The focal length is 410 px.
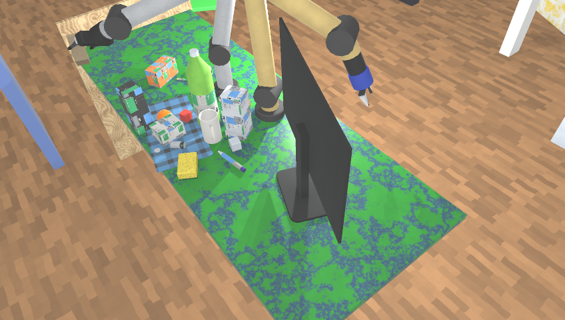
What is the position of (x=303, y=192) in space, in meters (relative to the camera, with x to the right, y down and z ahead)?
(0.066, 0.102, 1.300)

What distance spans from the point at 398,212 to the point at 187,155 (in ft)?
2.402

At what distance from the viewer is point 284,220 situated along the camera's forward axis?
4.185 feet

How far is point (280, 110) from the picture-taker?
1585 millimetres

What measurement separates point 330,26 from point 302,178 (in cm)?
47.5

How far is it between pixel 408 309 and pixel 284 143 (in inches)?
38.50

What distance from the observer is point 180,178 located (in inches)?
54.84

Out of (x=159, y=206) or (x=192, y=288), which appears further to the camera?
(x=159, y=206)

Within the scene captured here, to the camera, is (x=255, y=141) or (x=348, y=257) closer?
(x=348, y=257)

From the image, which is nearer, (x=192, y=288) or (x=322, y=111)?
(x=322, y=111)

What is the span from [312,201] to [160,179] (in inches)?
54.94

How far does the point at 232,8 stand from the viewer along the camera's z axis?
145.8cm

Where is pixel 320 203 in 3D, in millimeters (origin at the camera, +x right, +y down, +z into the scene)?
(121, 138, 1302)

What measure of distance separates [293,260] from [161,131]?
0.686 m

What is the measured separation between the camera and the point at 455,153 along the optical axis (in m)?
2.484

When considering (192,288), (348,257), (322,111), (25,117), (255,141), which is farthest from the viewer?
(25,117)

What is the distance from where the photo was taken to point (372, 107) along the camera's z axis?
2.809 metres

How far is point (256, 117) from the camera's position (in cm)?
161.1

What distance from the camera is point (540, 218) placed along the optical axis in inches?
84.45

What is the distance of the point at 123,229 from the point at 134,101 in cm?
98.7

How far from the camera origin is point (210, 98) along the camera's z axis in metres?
1.493

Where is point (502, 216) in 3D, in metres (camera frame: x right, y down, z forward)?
(1.153, 0.296, 2.163)

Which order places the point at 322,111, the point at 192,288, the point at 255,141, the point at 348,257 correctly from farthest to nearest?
the point at 192,288 > the point at 255,141 > the point at 348,257 > the point at 322,111
